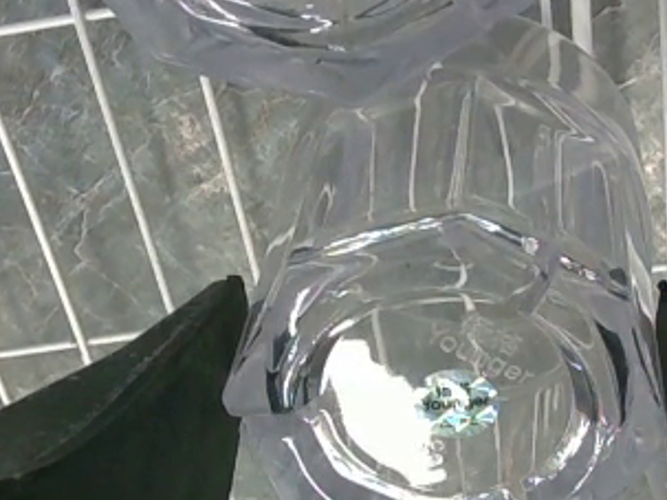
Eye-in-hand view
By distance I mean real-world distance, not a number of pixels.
* **Euclidean point (302,1)–point (214,47):** 1.2 centimetres.
* **camera depth of point (192,446):** 11.8 centimetres.
* **deeper of point (159,245) and point (302,1):** Point (159,245).
* **real distance point (78,135) to point (159,245):** 4.1 centimetres.
